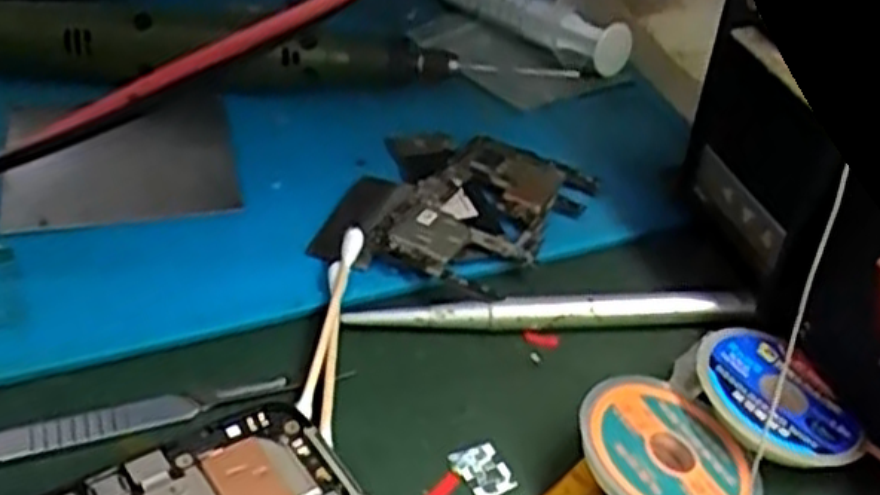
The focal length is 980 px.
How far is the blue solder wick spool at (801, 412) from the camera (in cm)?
24.0
